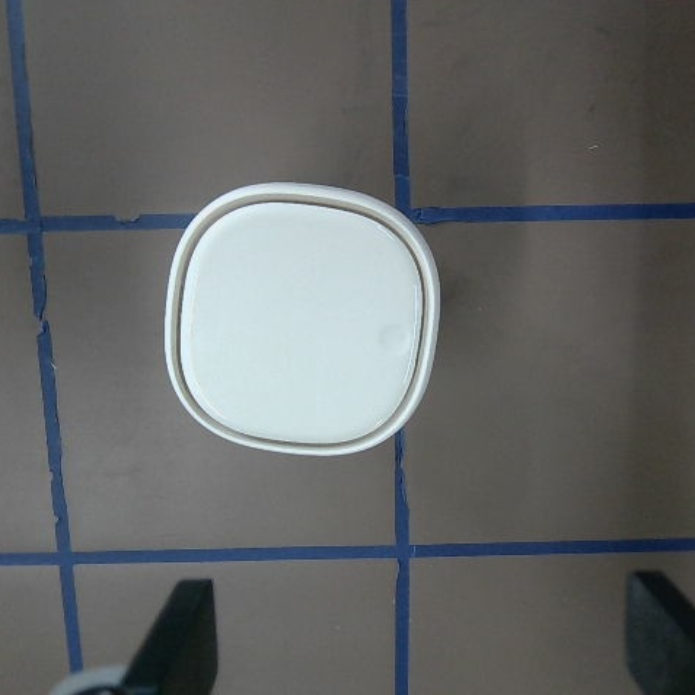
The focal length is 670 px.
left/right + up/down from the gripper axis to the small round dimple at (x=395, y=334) 1mm to the right, 49mm up
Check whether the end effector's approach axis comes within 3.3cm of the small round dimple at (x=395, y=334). No
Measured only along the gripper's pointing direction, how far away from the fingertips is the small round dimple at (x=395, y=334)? Approximately 164mm
